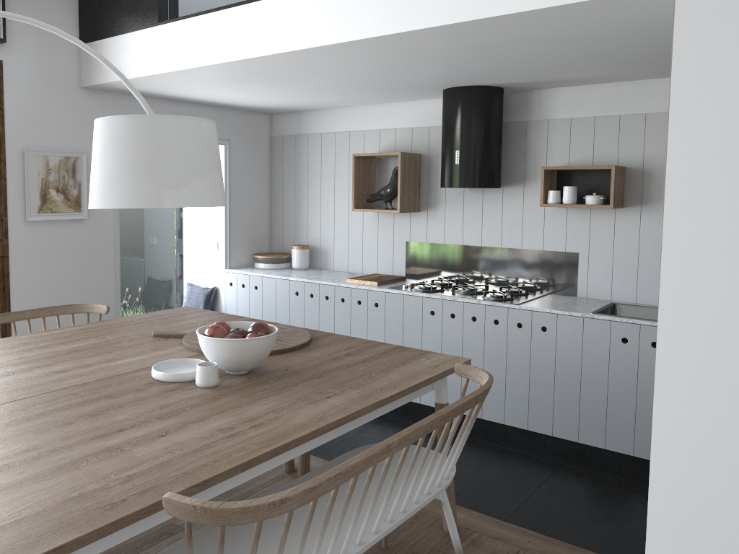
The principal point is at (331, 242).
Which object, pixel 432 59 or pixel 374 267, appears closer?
pixel 432 59

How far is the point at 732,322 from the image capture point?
0.58m

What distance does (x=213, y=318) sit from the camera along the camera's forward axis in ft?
11.4

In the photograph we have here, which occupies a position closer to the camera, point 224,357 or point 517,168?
point 224,357

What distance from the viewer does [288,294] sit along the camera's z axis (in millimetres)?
5135

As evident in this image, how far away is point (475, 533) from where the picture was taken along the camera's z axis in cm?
272

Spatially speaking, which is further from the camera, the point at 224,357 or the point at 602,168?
the point at 602,168

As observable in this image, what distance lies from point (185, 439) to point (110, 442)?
0.21m

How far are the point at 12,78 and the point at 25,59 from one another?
0.16 m

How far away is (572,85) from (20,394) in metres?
3.67

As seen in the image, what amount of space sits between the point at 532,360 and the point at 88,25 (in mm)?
3649

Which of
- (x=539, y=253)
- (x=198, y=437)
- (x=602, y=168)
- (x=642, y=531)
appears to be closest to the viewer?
(x=198, y=437)

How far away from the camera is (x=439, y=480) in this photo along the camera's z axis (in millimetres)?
2152

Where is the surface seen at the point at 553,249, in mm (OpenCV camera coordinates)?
(1510, 44, 4354)

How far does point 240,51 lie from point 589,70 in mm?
1987

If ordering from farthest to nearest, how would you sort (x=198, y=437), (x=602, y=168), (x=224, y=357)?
(x=602, y=168), (x=224, y=357), (x=198, y=437)

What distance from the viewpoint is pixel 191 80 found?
4.11 meters

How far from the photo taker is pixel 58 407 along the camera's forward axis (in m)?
2.06

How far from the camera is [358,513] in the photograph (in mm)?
1694

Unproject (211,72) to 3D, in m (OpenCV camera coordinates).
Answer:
(-0.73, -1.02, 3.83)

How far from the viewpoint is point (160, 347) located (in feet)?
9.33

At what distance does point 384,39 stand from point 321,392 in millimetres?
1653

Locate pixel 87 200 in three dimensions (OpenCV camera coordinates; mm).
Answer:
(-1739, -303, 4523)
